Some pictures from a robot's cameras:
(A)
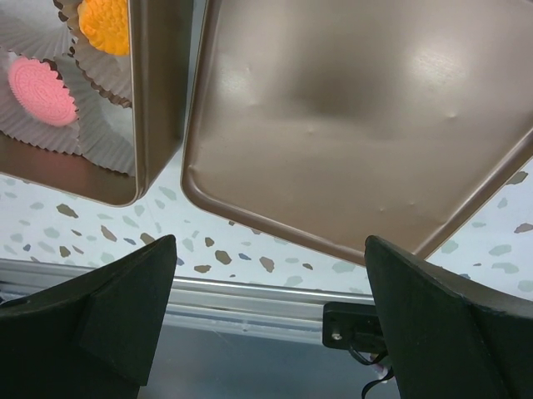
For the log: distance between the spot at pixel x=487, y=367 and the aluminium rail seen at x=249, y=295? 27.5 centimetres.
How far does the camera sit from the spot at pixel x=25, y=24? 18.7 centimetres.
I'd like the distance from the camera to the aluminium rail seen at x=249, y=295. 32.6 centimetres.
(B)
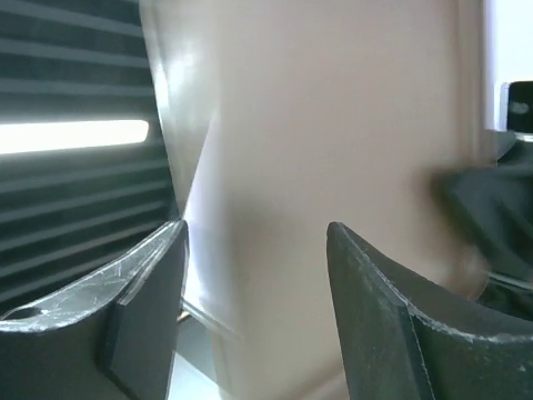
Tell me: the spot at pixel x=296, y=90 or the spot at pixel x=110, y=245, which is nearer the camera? The spot at pixel x=296, y=90.
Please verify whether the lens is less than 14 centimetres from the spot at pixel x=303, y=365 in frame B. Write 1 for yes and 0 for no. 0
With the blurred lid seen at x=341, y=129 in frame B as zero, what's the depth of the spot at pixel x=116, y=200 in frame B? 246.7 centimetres.
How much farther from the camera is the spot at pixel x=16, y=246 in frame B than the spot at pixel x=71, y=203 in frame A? 189.7 centimetres.
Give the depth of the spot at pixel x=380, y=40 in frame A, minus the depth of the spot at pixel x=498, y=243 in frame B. -6.8 centimetres.
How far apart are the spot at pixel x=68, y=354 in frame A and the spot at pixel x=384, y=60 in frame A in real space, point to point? 17.8 centimetres.
